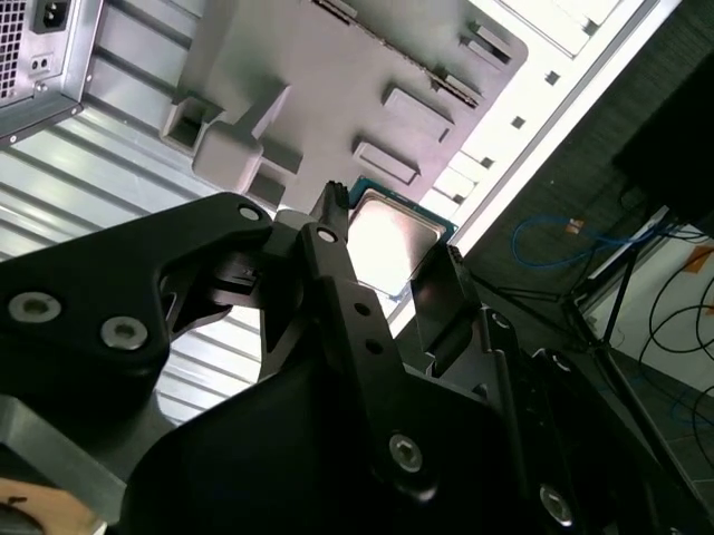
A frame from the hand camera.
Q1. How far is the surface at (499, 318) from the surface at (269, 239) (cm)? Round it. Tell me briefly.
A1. Somewhere around 7 cm.

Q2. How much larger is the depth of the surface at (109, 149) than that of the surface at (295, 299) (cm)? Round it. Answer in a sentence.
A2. The surface at (109, 149) sits 27 cm further back.

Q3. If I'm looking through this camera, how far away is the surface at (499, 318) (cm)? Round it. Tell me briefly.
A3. Looks like 12 cm.

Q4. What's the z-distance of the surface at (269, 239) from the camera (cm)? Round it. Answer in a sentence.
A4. The depth is 11 cm.

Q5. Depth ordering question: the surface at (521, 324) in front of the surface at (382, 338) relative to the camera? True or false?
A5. False.

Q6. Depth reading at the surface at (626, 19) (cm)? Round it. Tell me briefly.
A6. 32 cm.

